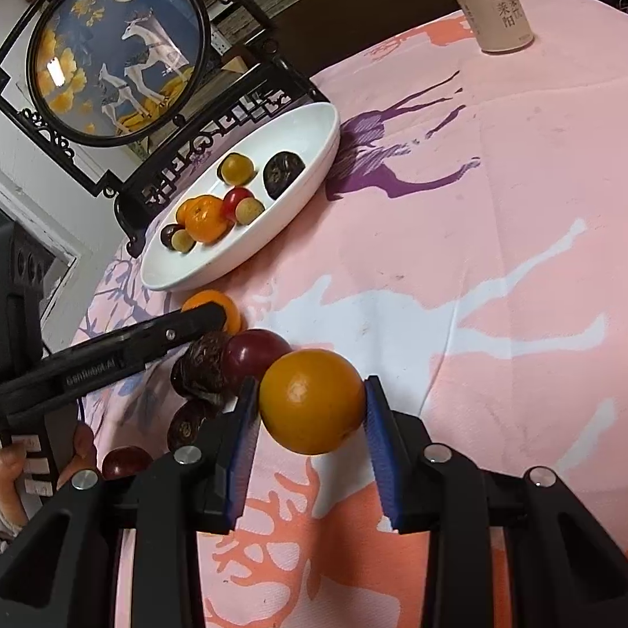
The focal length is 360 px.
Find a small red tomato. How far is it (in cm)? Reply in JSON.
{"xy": [236, 194], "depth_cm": 30.2}
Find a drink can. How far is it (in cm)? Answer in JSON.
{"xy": [500, 26], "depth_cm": 23.5}
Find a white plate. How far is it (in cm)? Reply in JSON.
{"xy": [307, 131], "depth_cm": 35.1}
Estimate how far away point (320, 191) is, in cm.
28.4
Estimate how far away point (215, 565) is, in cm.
13.8
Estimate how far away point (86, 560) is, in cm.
4.2
